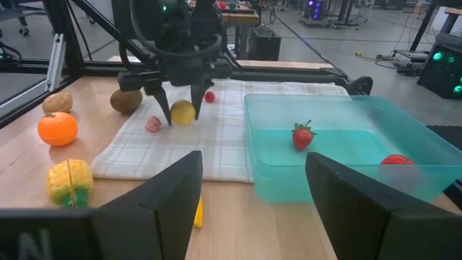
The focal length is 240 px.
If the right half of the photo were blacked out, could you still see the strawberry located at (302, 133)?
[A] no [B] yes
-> A
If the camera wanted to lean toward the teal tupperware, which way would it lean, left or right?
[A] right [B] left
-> A
